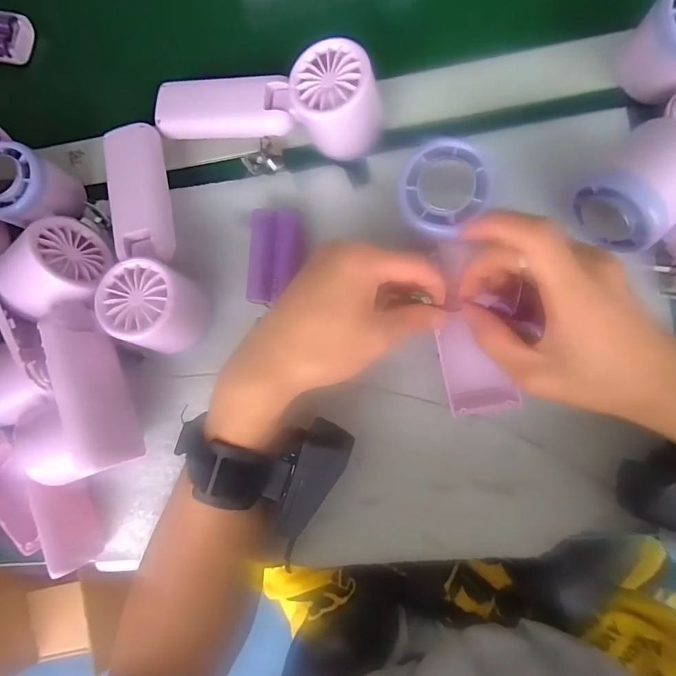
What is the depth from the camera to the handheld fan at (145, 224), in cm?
28.5
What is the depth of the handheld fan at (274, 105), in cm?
29.2
